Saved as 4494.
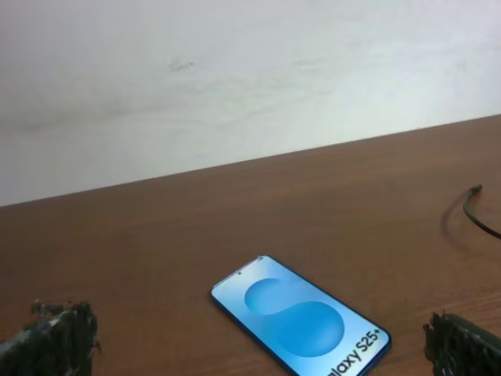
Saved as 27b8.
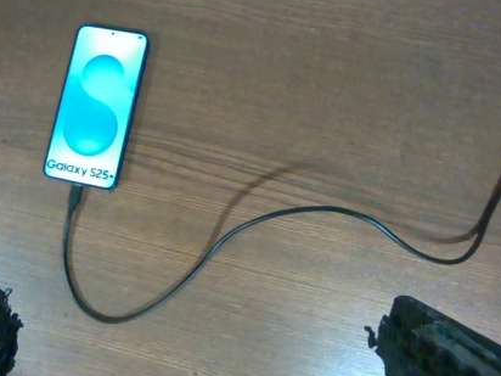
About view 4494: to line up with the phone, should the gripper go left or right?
right
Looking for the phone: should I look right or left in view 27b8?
left
